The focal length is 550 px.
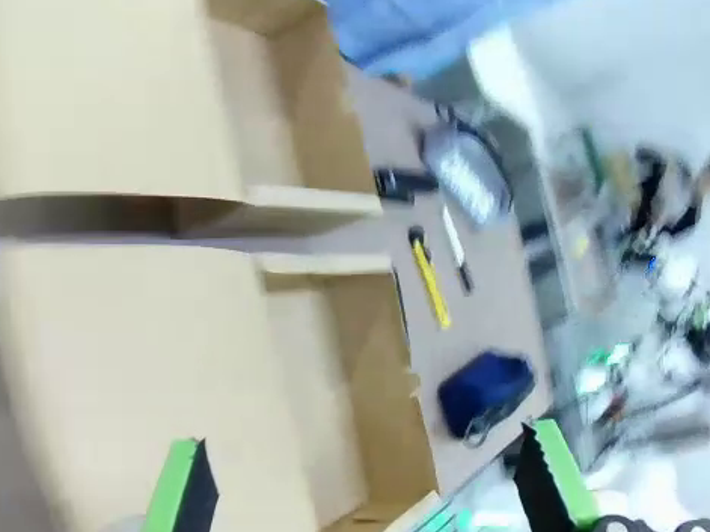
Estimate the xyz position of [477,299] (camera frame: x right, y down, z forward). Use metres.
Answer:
(0.200, 0.053, 0.879)

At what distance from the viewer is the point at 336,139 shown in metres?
0.541

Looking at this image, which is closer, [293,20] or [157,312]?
[157,312]

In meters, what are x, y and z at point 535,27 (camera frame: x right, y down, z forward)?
(0.965, -1.281, 2.633)

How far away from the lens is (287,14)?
541 mm

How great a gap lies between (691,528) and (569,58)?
10.789 ft

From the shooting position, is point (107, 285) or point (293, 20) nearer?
point (107, 285)

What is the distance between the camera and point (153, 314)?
26.0 centimetres

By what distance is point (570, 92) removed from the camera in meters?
3.199

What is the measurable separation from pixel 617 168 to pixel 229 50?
9.055 ft

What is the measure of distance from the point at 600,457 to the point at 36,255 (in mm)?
2385

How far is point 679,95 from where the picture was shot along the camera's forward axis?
9.027 ft

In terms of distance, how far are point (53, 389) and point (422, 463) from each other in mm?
375

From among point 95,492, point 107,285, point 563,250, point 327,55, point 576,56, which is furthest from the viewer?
point 576,56

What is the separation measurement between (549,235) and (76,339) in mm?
2010

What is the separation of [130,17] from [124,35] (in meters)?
0.018

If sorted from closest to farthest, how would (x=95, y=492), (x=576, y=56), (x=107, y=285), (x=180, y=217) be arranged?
(x=95, y=492) < (x=107, y=285) < (x=180, y=217) < (x=576, y=56)

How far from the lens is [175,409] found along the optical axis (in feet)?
0.823

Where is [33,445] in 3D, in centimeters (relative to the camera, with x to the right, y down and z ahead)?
(-19.4, 10.6, 27.8)

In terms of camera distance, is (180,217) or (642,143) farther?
(642,143)

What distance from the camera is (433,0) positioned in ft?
2.402

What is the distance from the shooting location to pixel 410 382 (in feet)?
1.640

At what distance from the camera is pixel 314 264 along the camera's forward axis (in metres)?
0.413
